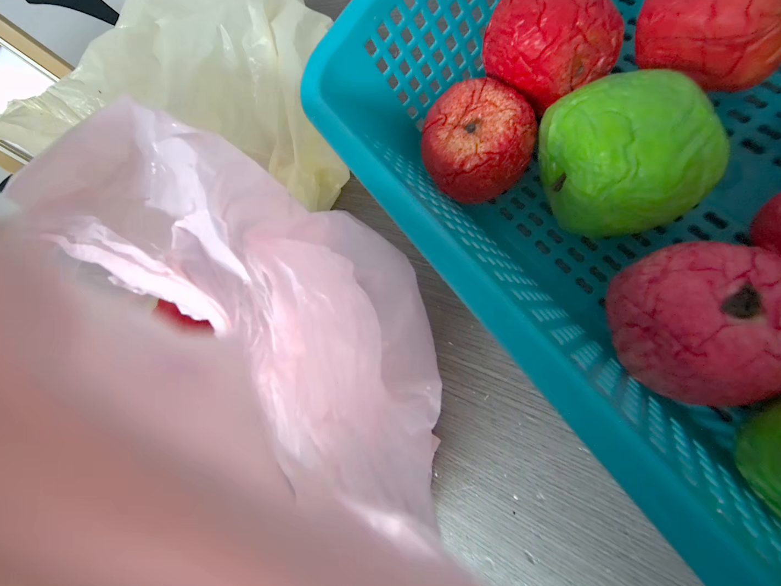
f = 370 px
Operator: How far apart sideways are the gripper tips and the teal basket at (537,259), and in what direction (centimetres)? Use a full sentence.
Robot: Taken left-right from the claw, the teal basket at (537,259) is located 11.8 cm right.
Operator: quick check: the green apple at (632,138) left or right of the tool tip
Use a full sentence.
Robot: Measured against the claw, the green apple at (632,138) lies right.
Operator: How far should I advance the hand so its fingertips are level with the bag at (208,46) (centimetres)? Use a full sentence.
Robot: Ignoring sideways offset, the bag at (208,46) is ahead of the fingertips along the tool axis by 26.9 cm.
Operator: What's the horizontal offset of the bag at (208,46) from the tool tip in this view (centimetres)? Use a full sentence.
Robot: The lateral offset of the bag at (208,46) from the gripper fingertips is 10.7 cm left.
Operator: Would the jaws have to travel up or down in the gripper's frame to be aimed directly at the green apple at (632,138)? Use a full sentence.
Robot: For pointing at the green apple at (632,138), the required vertical shift in gripper coordinates is up.
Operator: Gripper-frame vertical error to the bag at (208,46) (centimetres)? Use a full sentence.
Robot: The up/down offset of the bag at (208,46) from the tool axis, in the end effector's frame, is 10.1 cm up.
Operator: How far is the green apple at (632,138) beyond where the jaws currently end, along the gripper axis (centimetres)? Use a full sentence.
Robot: To be level with the green apple at (632,138), the gripper must still advance 9.5 cm.
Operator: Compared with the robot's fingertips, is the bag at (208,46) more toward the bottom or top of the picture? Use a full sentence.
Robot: The bag at (208,46) is nearer the top of the picture than the robot's fingertips.
